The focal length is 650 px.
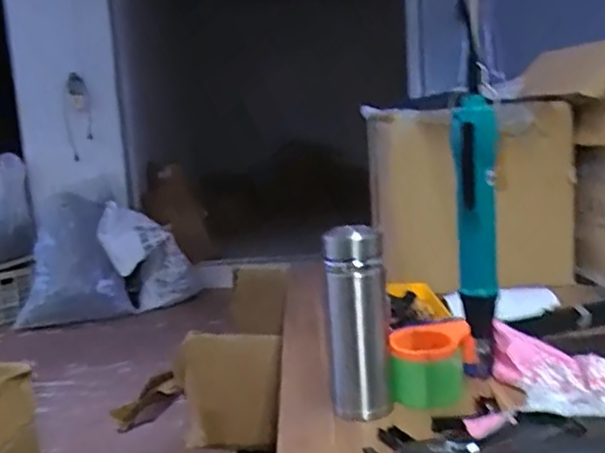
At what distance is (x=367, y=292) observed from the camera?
70.8cm

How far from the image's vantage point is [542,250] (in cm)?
119.1

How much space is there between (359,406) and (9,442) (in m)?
0.368

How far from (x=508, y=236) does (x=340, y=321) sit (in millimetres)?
598

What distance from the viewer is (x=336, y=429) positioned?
0.711 m

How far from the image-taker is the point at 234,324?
1.717m

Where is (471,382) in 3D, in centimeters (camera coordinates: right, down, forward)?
(20.8, 19.2, 80.1)

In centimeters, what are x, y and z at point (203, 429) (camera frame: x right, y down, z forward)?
(-23.0, 47.1, 150.8)

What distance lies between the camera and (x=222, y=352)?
148.0 cm

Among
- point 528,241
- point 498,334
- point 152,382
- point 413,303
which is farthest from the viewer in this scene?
point 152,382

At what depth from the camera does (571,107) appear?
1.120 metres

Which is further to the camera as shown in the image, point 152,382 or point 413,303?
point 152,382

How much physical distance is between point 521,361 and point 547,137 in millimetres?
508

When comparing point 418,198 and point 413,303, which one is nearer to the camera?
point 413,303

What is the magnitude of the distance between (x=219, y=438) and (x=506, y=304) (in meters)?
0.794

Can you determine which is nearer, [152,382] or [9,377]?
[9,377]

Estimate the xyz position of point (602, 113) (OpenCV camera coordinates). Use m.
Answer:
(0.506, -0.190, 1.092)

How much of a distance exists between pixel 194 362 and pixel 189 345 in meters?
0.046

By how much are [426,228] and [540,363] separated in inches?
20.83

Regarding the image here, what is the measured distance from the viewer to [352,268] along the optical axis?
27.72 inches

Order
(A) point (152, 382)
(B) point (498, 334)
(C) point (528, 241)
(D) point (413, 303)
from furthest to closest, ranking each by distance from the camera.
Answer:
(A) point (152, 382), (C) point (528, 241), (D) point (413, 303), (B) point (498, 334)

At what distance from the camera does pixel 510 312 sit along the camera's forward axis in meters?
0.981

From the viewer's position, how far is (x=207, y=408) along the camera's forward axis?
4.907 ft
